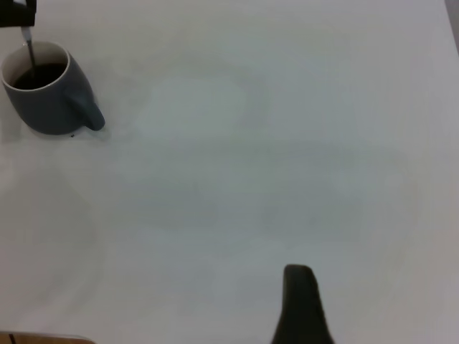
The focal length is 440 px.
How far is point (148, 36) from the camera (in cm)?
66.7
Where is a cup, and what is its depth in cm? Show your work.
Position in the image: (46, 100)
Endpoints: (15, 109), (84, 74)
Size in pixels = sqrt((84 - 15)**2 + (109 - 74)**2) = 77 px
Physical size ~ 9.5 cm
Depth = focal length * physical size / size in pixels = 440 * 9.5 / 77 = 54.3 cm
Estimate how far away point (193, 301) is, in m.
0.468
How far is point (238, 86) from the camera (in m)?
0.616
